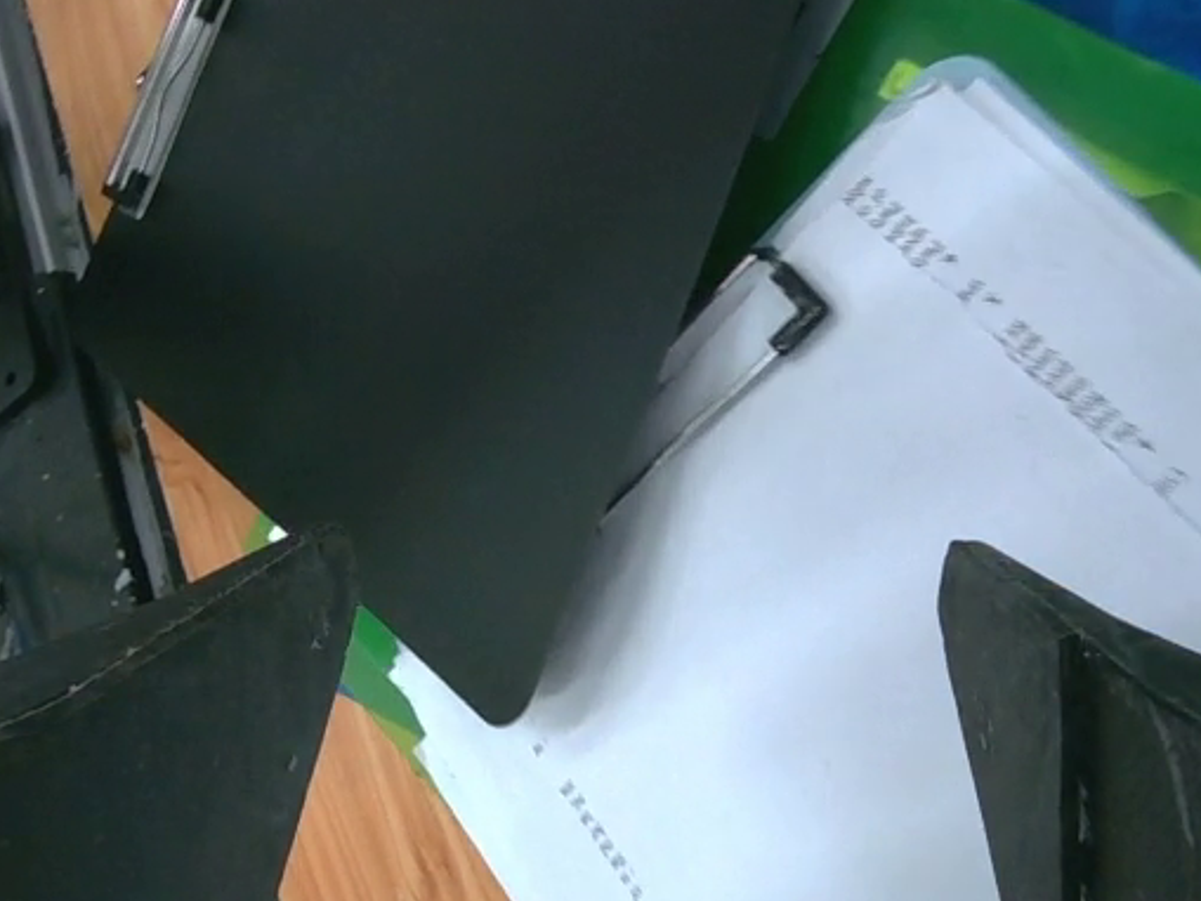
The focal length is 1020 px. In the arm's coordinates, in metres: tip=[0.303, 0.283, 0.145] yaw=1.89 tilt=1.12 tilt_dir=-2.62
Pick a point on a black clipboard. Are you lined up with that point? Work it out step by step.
Black clipboard: pixel (468, 67)
Spot straight below the gripper: (812, 586)
Offset right in the picture ≈ -0.098 m
Offset up in the picture ≈ 0.152 m
Picture right, in the arm's axes = (cos(yaw), sin(yaw)) = (cos(1.89), sin(1.89)) = (-0.314, 0.949)
Picture up, in the arm's axes = (-sin(yaw), cos(yaw)) = (-0.949, -0.314)
Move = offset right * picture right + offset up * picture up = -0.098 * (-0.314, 0.949) + 0.152 * (-0.949, -0.314) = (-0.113, -0.141) m
New position = tip + move = (0.303, 0.283) + (-0.113, -0.141) = (0.190, 0.142) m
Length of the move = sqrt((-0.113)^2 + (-0.141)^2) = 0.181 m
Lined up (within 0.02 m)? 0.181 >= 0.02, so no
